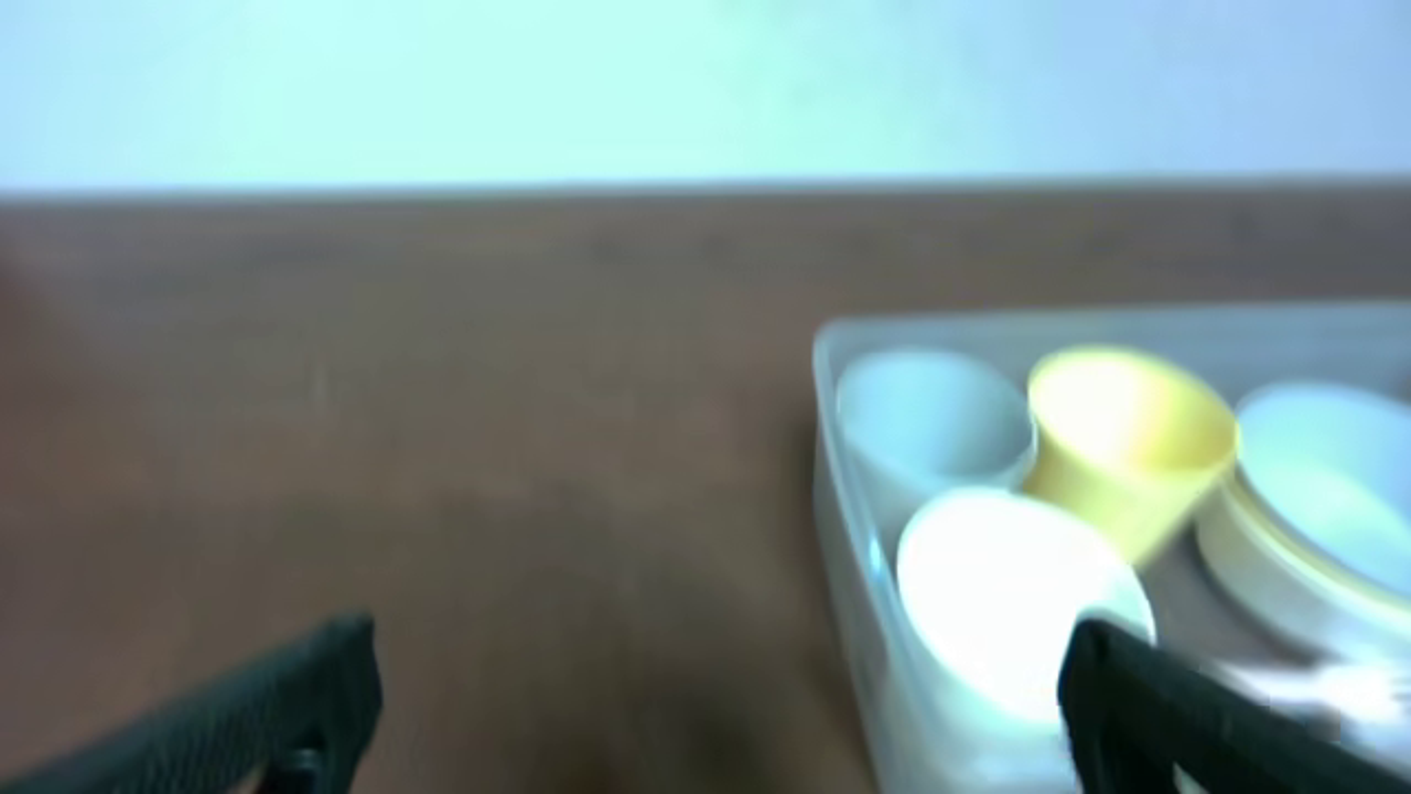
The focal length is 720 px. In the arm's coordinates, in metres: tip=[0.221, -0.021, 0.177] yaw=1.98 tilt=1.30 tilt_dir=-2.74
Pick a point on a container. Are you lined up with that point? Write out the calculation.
Container: at (849, 477)
Where the gripper would land if lowered straight down: below the image
Offset right in the image ≈ 0.050 m
Offset up in the image ≈ 0.115 m
Image right, in the arm's axes = (cos(yaw), sin(yaw)) = (cos(1.98), sin(1.98)) = (-0.398, 0.917)
Image up, in the arm's axes = (-sin(yaw), cos(yaw)) = (-0.917, -0.398)
Move = offset right × image right + offset up × image up = 0.050 × (-0.398, 0.917) + 0.115 × (-0.917, -0.398) = (-0.125, 0.000) m
Goal = tip + move = (0.221, -0.021) + (-0.125, 0.000) = (0.096, -0.021) m
Distance to move = √((-0.125)² + 0.000²) = 0.125 m
Lined up (within 0.02 m)? 0.125 ≥ 0.02, so no
